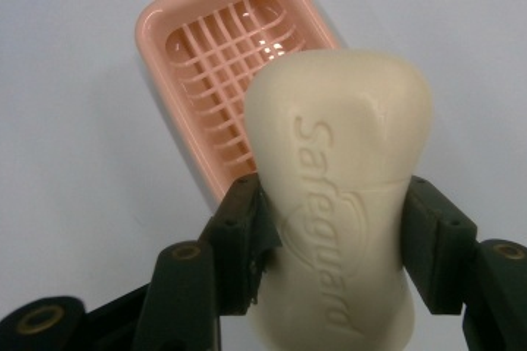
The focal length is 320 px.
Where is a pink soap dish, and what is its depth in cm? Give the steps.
Pixel: (224, 81)
Edges: (169, 110), (327, 27)
Span in the image = √((327 - 169)² + (110 - 27)²) = 178 px
Real span ≈ 8.8 cm
Depth = focal length · real span / span in the image = 320 · 8.8 / 178 = 15.8 cm
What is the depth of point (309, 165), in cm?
8.0
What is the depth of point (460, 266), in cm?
7.2
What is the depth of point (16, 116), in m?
0.17
